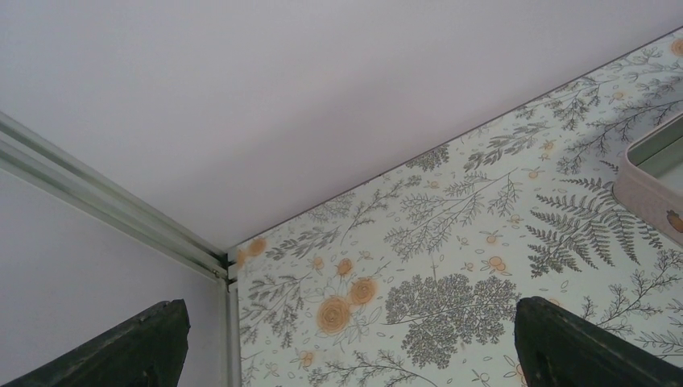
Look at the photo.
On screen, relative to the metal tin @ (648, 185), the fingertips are lower.
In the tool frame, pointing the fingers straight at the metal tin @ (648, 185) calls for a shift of 24.1 cm to the right and 4.0 cm down.
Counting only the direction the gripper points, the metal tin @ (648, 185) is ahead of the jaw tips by 18.5 cm.
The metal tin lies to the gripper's right.
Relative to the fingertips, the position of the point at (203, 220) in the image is higher.
